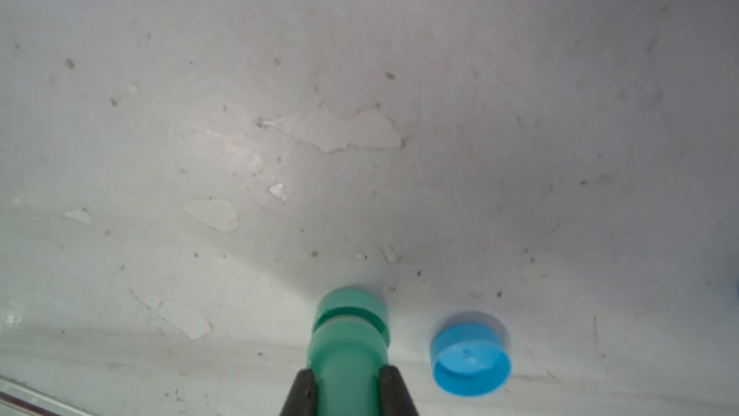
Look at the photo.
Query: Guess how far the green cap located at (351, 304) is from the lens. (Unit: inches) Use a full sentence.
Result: The depth of the green cap located at (351, 304) is 4.2 inches.
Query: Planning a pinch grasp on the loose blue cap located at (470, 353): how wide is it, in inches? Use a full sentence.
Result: To fit around the loose blue cap located at (470, 353), the fingers should spread 1.0 inches.
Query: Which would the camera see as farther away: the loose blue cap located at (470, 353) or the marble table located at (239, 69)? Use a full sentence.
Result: Of the loose blue cap located at (470, 353) and the marble table located at (239, 69), the one farther from the camera is the loose blue cap.
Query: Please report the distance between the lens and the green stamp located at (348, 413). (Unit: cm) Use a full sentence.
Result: Looking through the camera, the green stamp located at (348, 413) is about 7.6 centimeters away.
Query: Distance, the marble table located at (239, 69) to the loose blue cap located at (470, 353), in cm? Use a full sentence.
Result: The distance of the marble table located at (239, 69) from the loose blue cap located at (470, 353) is about 11.5 centimeters.
